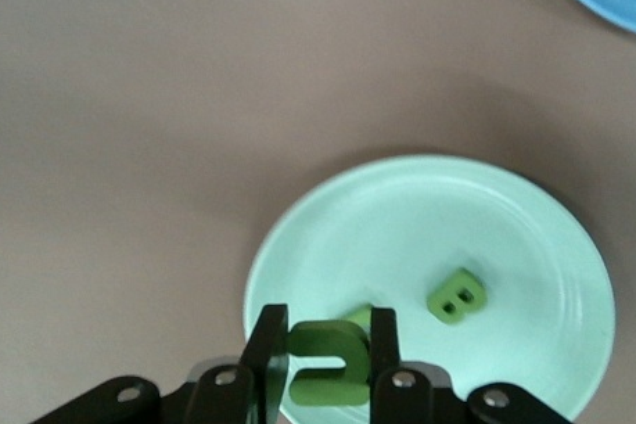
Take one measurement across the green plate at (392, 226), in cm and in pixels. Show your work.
Real span ≈ 18.6 cm
Edges: (279, 223), (614, 321)
Span in pixels = sqrt((614 - 279)^2 + (321 - 223)^2) = 349 px
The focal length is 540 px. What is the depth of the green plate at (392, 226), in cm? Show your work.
Depth = focal length * real span / span in pixels = 540 * 18.6 / 349 = 28.8 cm
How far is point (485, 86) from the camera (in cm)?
27.8
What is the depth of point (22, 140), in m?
0.304
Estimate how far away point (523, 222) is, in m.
0.285
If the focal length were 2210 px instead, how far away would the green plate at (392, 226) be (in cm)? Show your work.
Depth = focal length * real span / span in pixels = 2210 * 18.6 / 349 = 117.8 cm
